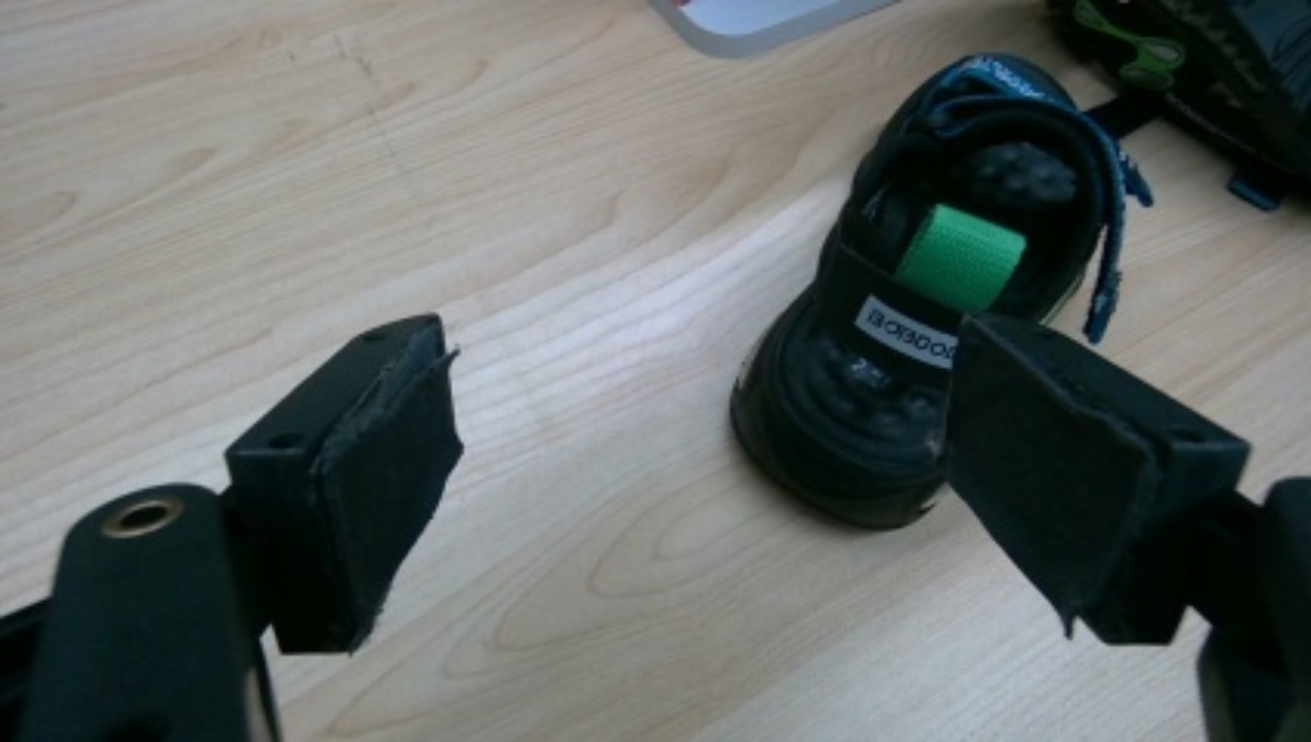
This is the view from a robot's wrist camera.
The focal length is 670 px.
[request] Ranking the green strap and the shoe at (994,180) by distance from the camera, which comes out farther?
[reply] That's the shoe.
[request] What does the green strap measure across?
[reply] Maybe 19 millimeters.
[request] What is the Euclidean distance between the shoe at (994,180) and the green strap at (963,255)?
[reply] 63 millimeters or so.
